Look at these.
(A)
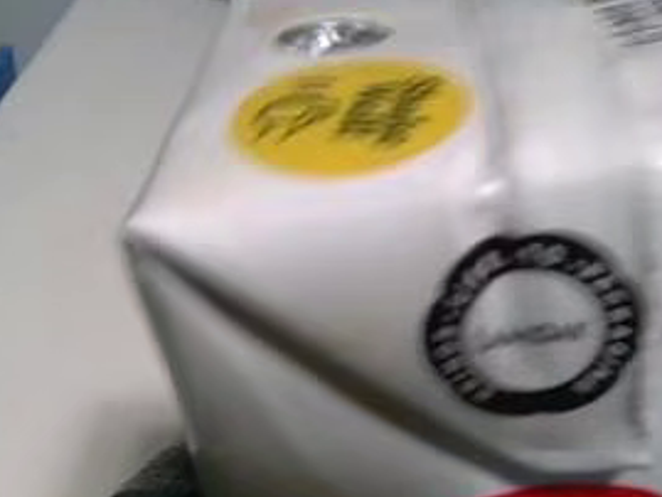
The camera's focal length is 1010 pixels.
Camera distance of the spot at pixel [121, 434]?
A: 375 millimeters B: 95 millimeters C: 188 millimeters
C: 188 millimeters
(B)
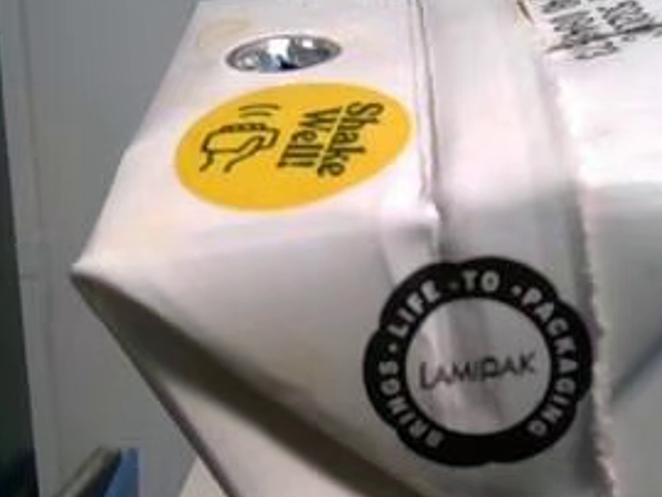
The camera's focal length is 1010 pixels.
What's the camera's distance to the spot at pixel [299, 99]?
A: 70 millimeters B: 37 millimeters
A: 70 millimeters
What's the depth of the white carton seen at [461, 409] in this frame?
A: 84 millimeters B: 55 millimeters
B: 55 millimeters
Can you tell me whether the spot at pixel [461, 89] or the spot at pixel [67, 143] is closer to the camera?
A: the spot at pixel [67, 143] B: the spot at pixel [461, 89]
B: the spot at pixel [461, 89]
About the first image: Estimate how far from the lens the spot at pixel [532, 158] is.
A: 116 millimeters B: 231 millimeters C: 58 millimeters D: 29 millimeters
C: 58 millimeters
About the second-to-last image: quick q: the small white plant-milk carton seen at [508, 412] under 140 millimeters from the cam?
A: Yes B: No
A: Yes
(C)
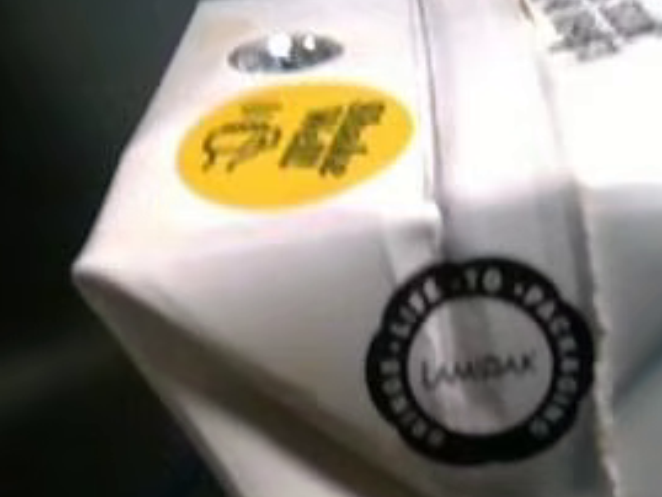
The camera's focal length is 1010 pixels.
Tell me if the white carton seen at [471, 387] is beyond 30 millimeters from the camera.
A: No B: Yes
B: Yes
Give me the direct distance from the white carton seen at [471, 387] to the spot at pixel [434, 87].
21 millimeters.
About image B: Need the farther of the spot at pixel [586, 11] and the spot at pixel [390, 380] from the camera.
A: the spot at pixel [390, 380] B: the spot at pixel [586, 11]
B: the spot at pixel [586, 11]
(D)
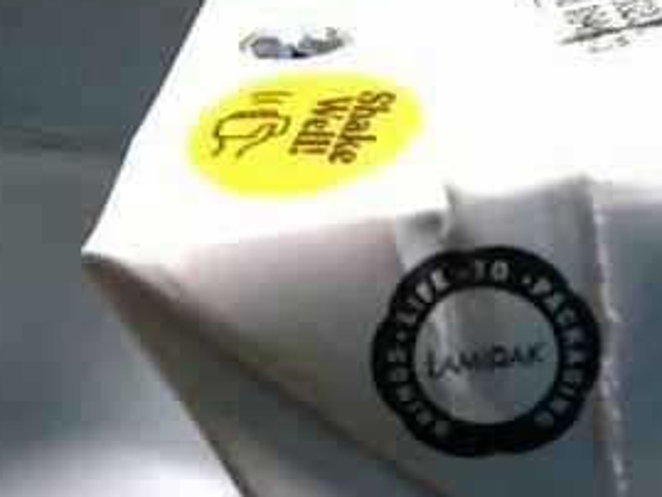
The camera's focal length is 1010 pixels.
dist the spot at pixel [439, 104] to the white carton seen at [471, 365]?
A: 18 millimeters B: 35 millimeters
A: 18 millimeters
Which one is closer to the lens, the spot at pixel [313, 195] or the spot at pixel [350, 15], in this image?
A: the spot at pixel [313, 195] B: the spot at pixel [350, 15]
A: the spot at pixel [313, 195]
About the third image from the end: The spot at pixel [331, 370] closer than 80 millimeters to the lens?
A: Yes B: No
A: Yes
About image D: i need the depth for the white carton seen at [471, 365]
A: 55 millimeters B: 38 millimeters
A: 55 millimeters
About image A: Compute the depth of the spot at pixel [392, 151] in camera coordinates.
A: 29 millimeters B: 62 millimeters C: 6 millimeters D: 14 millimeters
B: 62 millimeters
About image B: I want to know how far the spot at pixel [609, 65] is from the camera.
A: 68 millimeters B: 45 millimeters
A: 68 millimeters
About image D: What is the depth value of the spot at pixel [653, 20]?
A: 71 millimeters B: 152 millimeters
A: 71 millimeters
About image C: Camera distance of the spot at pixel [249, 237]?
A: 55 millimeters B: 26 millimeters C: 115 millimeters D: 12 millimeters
A: 55 millimeters
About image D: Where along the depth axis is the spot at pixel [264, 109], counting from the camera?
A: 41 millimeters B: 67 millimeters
B: 67 millimeters
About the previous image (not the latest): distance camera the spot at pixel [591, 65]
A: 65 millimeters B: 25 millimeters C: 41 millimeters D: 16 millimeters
A: 65 millimeters
